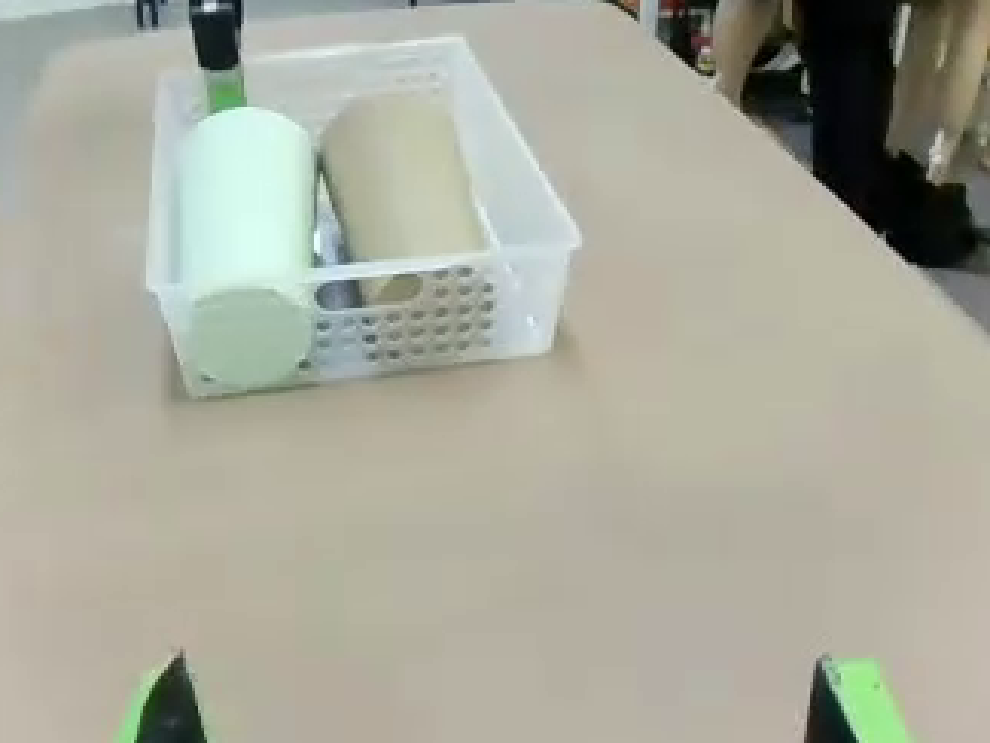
<question>xyz of the tan cup relative to the camera, in mm, axes x right, y down, z forward.</question>
<answer>(-55, -106, 588)</answer>
